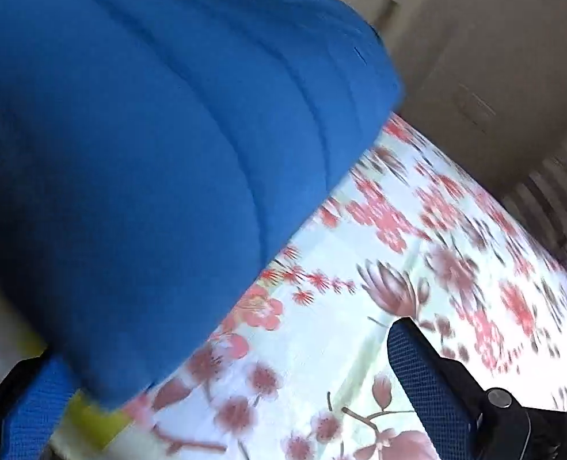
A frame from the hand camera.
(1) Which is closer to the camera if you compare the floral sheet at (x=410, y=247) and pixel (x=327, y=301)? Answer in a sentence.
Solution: Out of the floral sheet at (x=410, y=247) and pixel (x=327, y=301), closest to the camera is pixel (x=327, y=301).
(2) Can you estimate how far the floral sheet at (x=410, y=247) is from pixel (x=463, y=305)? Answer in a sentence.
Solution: distance from pixel (x=463, y=305) to the floral sheet at (x=410, y=247) is roughly 75 millimetres
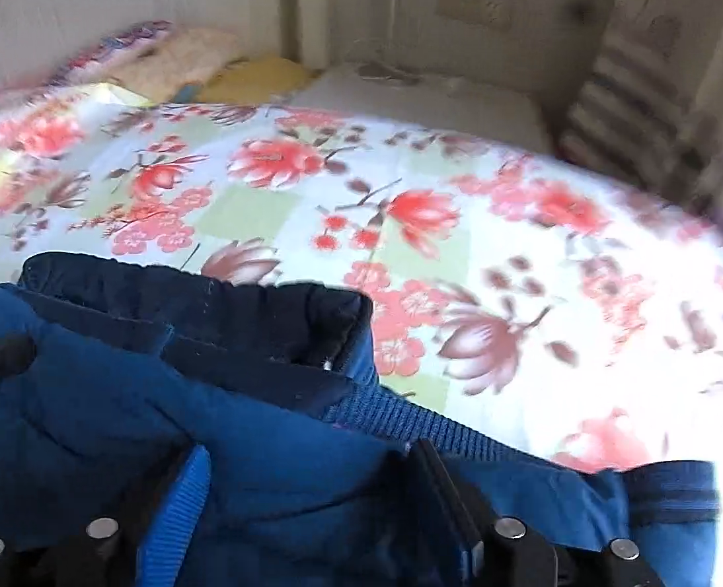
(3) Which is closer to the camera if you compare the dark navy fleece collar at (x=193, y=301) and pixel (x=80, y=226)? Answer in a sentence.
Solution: Out of the dark navy fleece collar at (x=193, y=301) and pixel (x=80, y=226), closest to the camera is the dark navy fleece collar at (x=193, y=301).
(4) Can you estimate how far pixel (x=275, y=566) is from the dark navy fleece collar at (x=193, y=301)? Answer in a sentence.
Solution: distance from the dark navy fleece collar at (x=193, y=301) to pixel (x=275, y=566) is roughly 131 millimetres
